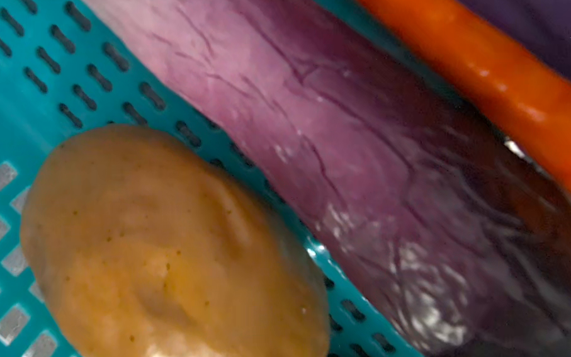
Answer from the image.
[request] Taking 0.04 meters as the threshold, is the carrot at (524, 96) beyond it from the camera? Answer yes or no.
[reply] yes
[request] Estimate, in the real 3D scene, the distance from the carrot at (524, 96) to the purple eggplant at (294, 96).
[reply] approx. 0.040 meters
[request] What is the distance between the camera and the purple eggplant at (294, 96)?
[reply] approx. 0.080 meters
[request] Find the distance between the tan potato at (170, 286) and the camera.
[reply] approx. 0.090 meters
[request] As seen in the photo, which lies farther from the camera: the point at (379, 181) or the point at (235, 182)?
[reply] the point at (235, 182)
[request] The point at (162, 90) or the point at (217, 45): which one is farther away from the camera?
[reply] the point at (162, 90)
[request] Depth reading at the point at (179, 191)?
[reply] approx. 0.093 meters
